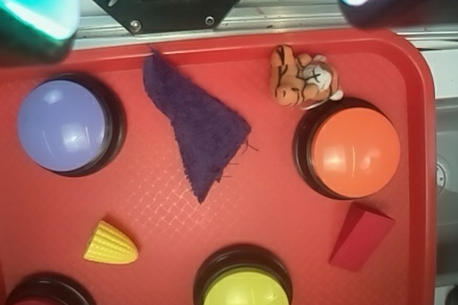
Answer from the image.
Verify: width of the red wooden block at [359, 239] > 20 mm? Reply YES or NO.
YES
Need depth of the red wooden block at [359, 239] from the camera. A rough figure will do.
309 mm.
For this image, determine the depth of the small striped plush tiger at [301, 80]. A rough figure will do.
Somewhere near 283 mm.
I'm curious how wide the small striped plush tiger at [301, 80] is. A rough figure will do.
It's about 56 mm across.
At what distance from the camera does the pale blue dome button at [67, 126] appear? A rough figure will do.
Looks like 272 mm.
